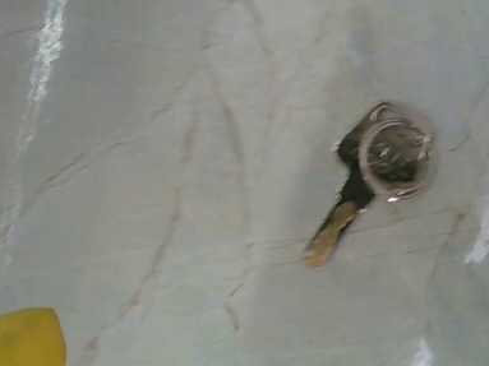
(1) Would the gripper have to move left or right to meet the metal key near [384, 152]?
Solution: right
